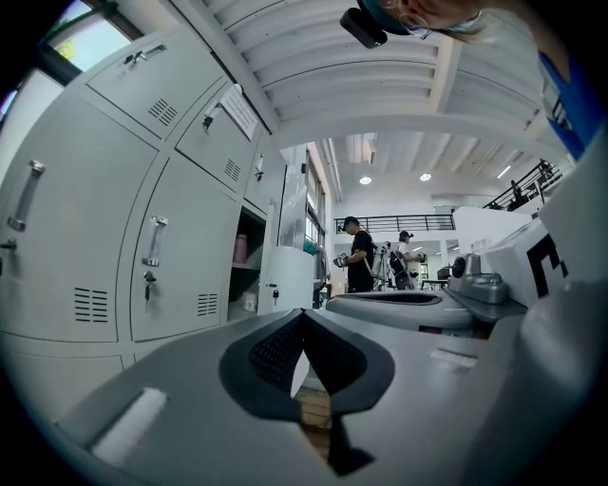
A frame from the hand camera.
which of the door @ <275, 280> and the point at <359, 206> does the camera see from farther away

The point at <359, 206> is further away.

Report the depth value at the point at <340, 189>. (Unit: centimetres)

It's about 592 cm away.

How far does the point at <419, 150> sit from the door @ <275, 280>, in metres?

Around 6.02 m, point to point.

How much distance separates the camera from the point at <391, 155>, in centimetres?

Approximately 419 cm.

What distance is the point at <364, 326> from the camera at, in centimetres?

The point at <364, 326> sits about 7 cm away.

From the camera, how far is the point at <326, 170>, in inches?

193 in.

